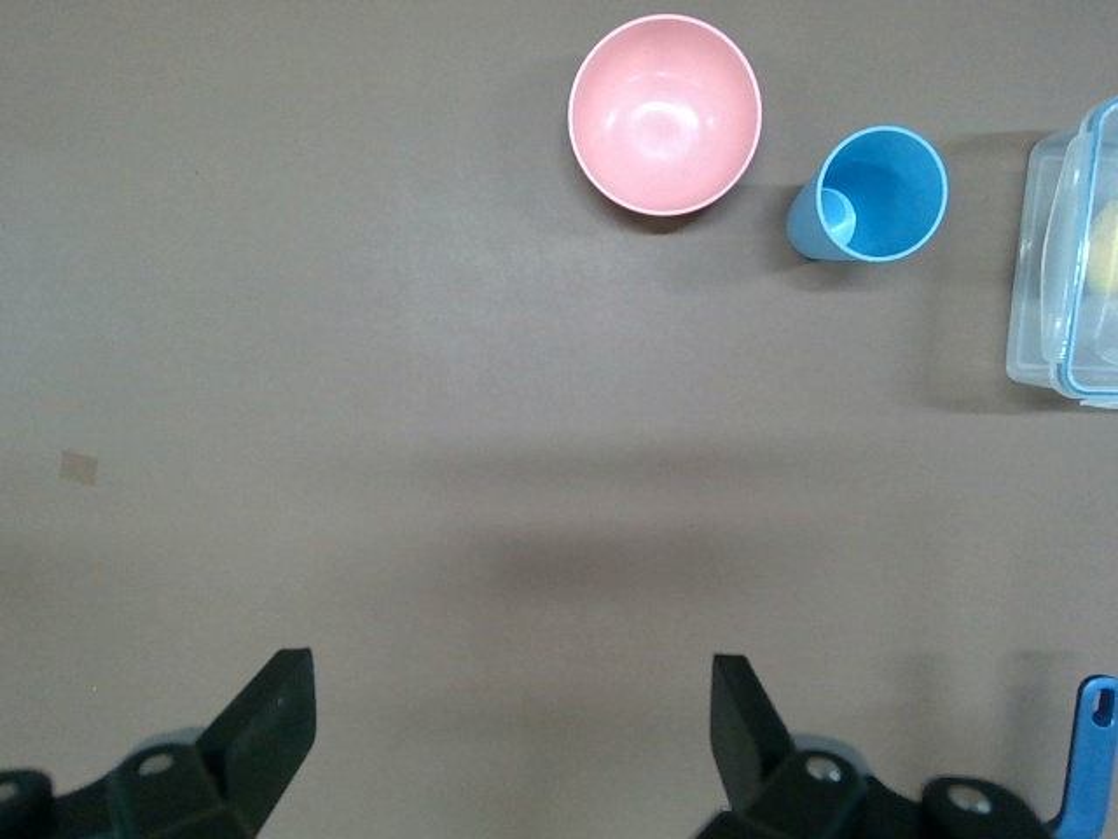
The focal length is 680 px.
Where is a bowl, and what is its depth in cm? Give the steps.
Position in the image: (666, 95)
Opposite edges: (595, 185), (735, 45)
Span in the image = √((735 - 595)² + (185 - 45)²) = 198 px
Actual span ≈ 13.4 cm
Depth = focal length × actual span / span in the image = 680 × 13.4 / 198 = 46.0 cm
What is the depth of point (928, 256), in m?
0.528
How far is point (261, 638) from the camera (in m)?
0.569
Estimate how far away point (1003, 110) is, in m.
0.514
